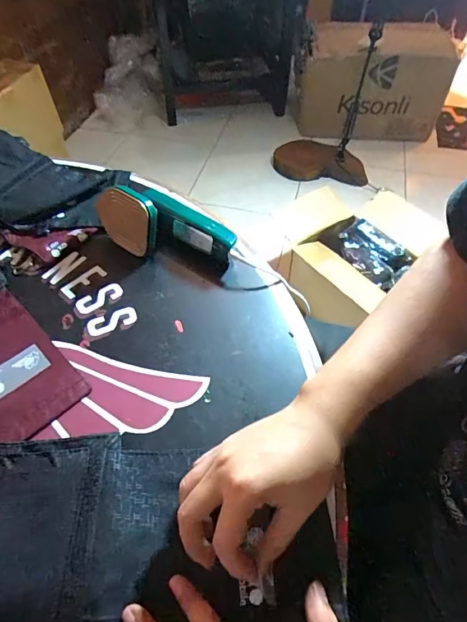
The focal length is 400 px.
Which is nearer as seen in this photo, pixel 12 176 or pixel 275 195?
pixel 12 176

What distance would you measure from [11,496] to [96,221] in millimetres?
365

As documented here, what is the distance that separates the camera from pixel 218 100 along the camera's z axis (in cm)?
198.8

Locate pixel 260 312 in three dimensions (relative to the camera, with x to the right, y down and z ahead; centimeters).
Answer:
(3.2, 0.2, 48.2)

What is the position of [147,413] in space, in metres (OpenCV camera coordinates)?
(-0.087, 0.104, 0.407)

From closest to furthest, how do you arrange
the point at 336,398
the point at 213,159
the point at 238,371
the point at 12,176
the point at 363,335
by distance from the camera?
the point at 336,398, the point at 363,335, the point at 238,371, the point at 12,176, the point at 213,159

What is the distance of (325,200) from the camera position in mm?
1491

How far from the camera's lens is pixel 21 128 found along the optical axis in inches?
56.52

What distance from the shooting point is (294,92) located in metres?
1.811

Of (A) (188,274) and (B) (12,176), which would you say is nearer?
(A) (188,274)

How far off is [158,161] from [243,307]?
153.7 cm

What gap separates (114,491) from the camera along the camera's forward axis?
34.6 centimetres

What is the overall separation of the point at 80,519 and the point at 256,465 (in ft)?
0.524

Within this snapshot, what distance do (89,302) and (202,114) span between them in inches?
65.64

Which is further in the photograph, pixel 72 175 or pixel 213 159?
pixel 213 159

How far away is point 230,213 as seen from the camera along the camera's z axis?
1.481 m

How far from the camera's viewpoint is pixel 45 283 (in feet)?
1.694

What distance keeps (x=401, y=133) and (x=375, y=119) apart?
14.6 centimetres

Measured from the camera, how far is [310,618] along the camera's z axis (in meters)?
0.294

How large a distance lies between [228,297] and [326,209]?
1.123m

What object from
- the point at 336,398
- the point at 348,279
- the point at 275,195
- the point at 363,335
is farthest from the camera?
the point at 275,195

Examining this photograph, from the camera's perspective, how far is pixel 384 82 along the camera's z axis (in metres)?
1.544

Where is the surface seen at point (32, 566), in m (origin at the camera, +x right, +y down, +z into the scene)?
(-0.158, 0.201, 0.315)
